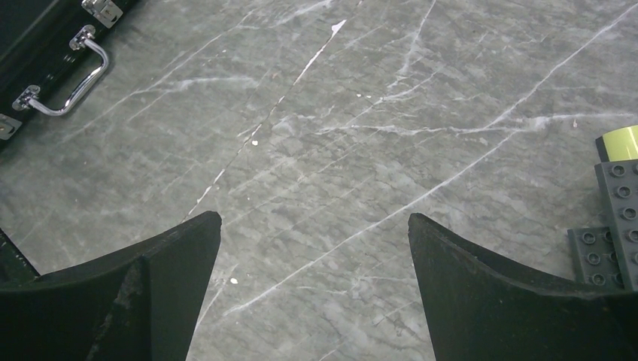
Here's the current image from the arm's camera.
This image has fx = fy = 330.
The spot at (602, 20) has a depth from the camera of 32.6 cm.
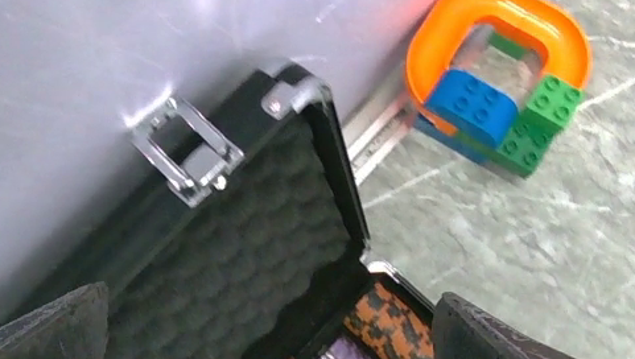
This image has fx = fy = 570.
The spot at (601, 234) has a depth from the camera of 45.1 cm.
